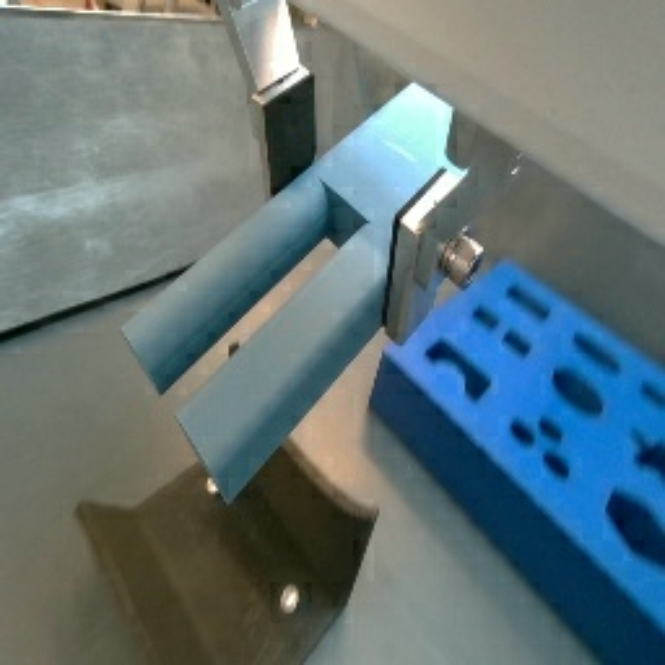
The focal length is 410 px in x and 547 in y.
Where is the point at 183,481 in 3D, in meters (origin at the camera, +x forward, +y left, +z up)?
(0.271, 0.095, -0.075)

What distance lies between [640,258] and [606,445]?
0.244 meters

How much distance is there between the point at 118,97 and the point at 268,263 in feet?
1.167

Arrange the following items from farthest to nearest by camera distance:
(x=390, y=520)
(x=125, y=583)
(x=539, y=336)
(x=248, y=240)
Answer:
1. (x=539, y=336)
2. (x=390, y=520)
3. (x=125, y=583)
4. (x=248, y=240)

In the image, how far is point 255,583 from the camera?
239 millimetres

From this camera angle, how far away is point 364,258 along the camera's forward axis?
0.417 ft

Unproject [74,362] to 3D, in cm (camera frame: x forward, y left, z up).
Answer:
(32.3, 20.2, -1.8)

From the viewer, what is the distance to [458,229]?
113 mm

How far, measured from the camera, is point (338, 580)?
0.780 feet

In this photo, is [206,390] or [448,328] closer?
[206,390]

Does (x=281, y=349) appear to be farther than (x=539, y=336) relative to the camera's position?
No

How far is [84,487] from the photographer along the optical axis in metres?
0.262

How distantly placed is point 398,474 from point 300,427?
8.3 cm

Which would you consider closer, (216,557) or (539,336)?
(216,557)

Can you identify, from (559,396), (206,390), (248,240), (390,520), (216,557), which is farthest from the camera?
(559,396)

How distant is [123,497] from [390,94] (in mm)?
552

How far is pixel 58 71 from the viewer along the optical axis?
368 mm

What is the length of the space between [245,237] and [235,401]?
1.93 inches

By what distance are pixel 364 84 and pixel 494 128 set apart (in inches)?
24.55

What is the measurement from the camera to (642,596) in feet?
0.763

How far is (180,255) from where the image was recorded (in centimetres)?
41.3

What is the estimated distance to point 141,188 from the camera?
398mm

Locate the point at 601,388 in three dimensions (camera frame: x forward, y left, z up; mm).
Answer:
(350, -241, -37)
